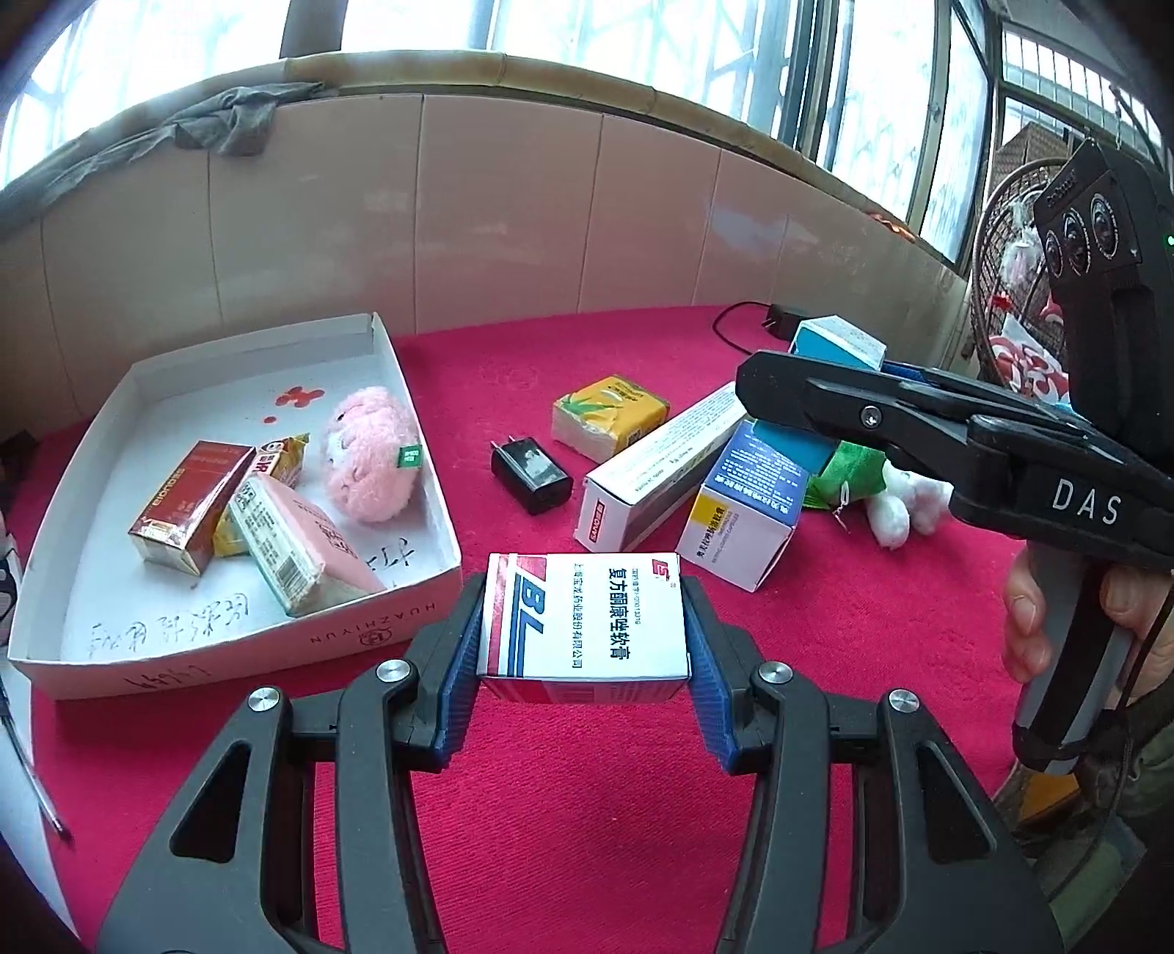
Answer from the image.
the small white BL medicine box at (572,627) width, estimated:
4.7 cm
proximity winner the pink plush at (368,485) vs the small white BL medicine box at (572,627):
the small white BL medicine box
